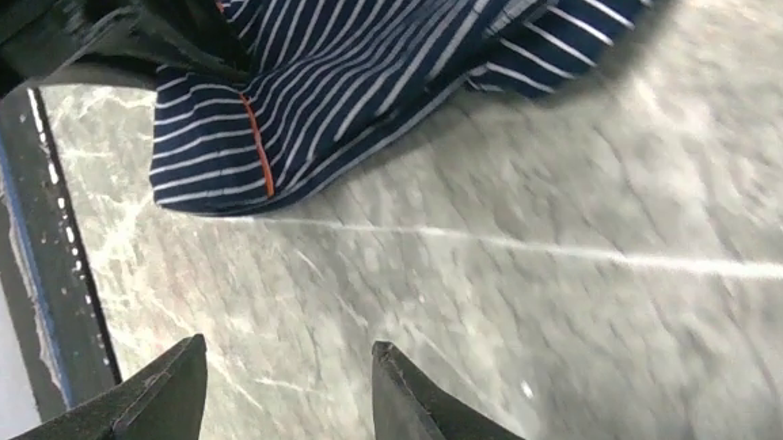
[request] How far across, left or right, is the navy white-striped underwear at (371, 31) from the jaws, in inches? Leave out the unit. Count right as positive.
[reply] +1.1
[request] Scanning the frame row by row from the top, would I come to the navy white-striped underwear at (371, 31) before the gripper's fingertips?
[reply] yes
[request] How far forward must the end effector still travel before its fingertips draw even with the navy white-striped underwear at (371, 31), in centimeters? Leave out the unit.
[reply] 11.5
